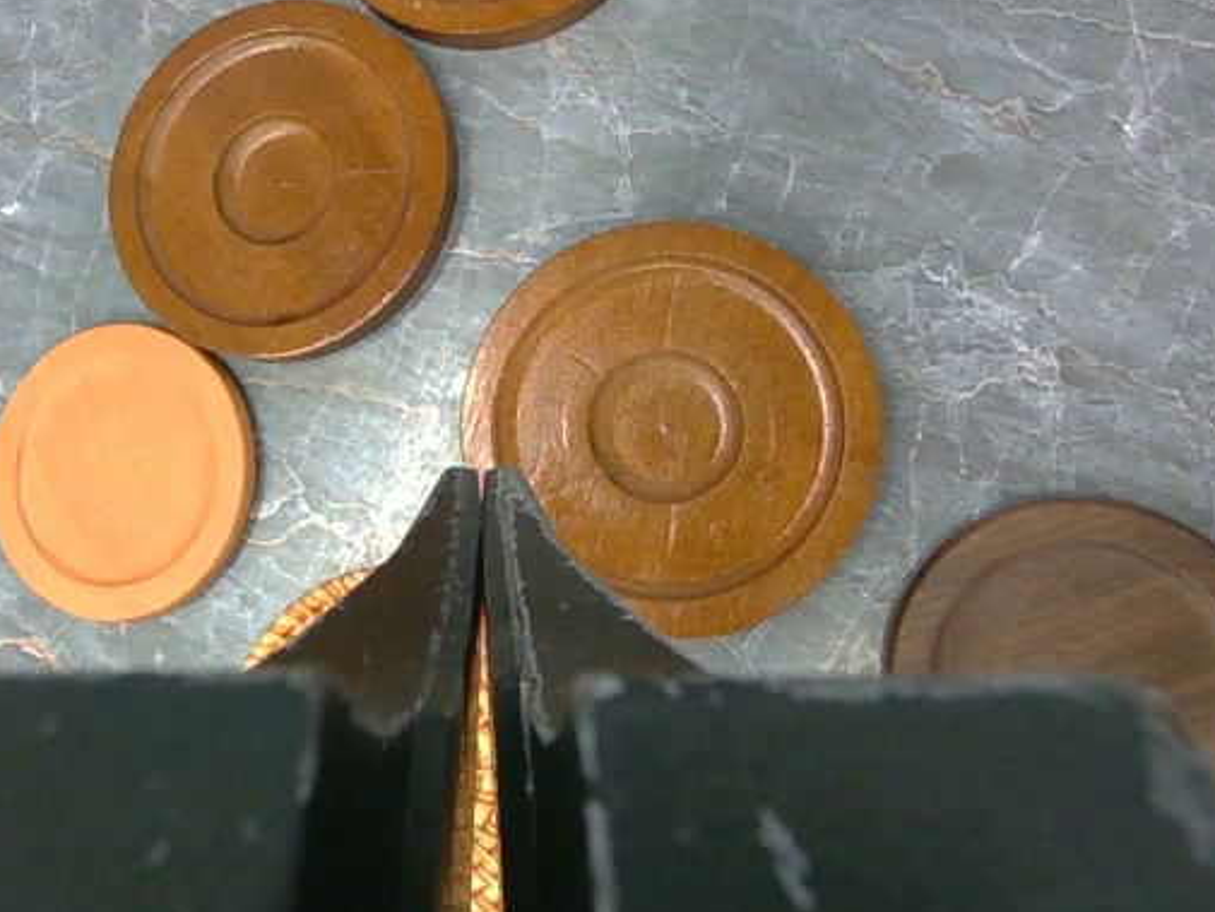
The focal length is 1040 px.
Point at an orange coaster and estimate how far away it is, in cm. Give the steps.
Location: (126, 448)
Edges: (121, 326), (121, 619)
Span in the image = 619 - 326 = 293 px
Physical span ≈ 8.8 cm
Depth = focal length · physical span / span in the image = 1040 · 8.8 / 293 = 31.2 cm
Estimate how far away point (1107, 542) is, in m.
0.247
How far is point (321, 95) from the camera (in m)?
0.311
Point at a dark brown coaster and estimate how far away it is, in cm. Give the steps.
Location: (672, 395)
Edges: (534, 273), (843, 549)
Span in the image = √((843 - 534)² + (549 - 273)²) = 414 px
Physical span ≈ 10.7 cm
Depth = focal length · physical span / span in the image = 1040 · 10.7 / 414 = 26.9 cm
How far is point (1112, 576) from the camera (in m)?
0.246
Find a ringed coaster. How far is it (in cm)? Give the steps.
Location: (282, 174)
Edges: (281, 3), (281, 357)
Span in the image = 357 - 3 = 354 px
Physical span ≈ 10.8 cm
Depth = focal length · physical span / span in the image = 1040 · 10.8 / 354 = 31.7 cm
